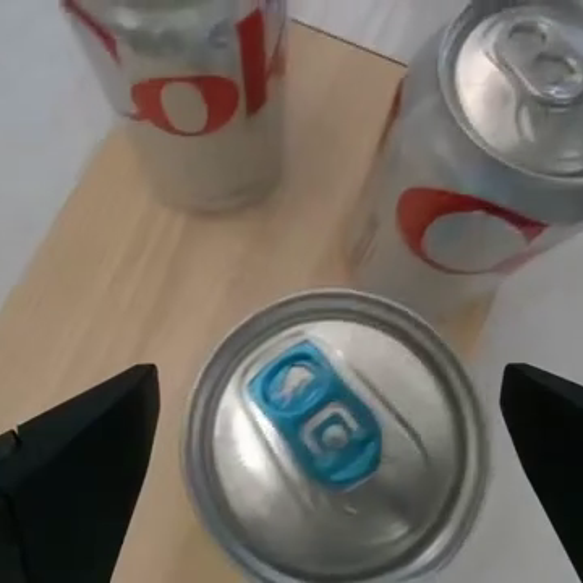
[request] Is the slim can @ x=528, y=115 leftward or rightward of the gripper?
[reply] right
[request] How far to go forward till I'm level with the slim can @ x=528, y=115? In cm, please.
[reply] about 3.7 cm
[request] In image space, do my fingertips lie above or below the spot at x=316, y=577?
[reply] above
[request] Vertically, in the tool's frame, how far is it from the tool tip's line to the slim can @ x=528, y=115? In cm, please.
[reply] 5.3 cm up
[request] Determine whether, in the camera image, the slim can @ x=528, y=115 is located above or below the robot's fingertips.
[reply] above
